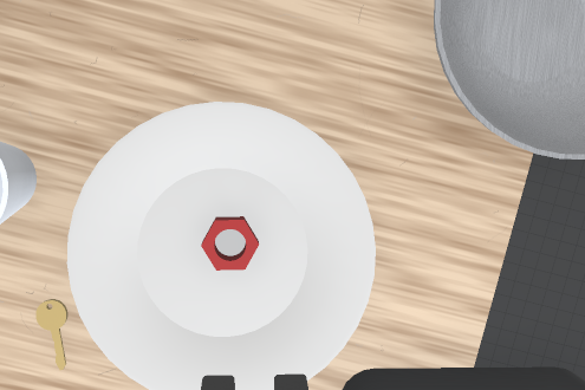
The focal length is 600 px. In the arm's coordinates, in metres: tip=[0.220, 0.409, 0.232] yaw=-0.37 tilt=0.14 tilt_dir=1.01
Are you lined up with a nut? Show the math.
Nut: at (227, 260)
Spot straight below the gripper: (243, 243)
Error right in the picture ≈ -0.010 m
Error up in the picture ≈ -0.008 m
Picture right, in the arm's axes = (cos(yaw), sin(yaw)) = (cos(-0.37), sin(-0.37)) = (0.932, -0.362)
Picture up, in the arm's axes = (-sin(yaw), cos(yaw)) = (0.362, 0.932)
Move = error right * picture right + error up * picture up = -0.010 * (0.932, -0.362) + (-0.008) * (0.362, 0.932) = (-0.012, -0.004) m
New position = tip + move = (0.220, 0.409) + (-0.012, -0.004) = (0.208, 0.405) m
Length of the move = sqrt((-0.012)^2 + (-0.004)^2) = 0.013 m
Lined up (within 0.02 m)? 0.013 < 0.02, so yes
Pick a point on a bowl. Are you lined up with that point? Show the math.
Bowl: at (539, 53)
Spot straight below the gripper: (243, 243)
Error right in the picture ≈ 0.198 m
Error up in the picture ≈ 0.122 m
Picture right, in the arm's axes = (cos(yaw), sin(yaw)) = (cos(-0.37), sin(-0.37)) = (0.932, -0.362)
Picture up, in the arm's axes = (-sin(yaw), cos(yaw)) = (0.362, 0.932)
Move = error right * picture right + error up * picture up = 0.198 * (0.932, -0.362) + 0.122 * (0.362, 0.932) = (0.229, 0.042) m
New position = tip + move = (0.220, 0.409) + (0.229, 0.042) = (0.449, 0.451) m
Length of the move = sqrt(0.229^2 + 0.042^2) = 0.233 m
Lined up (within 0.02 m)? 0.233 >= 0.02, so no
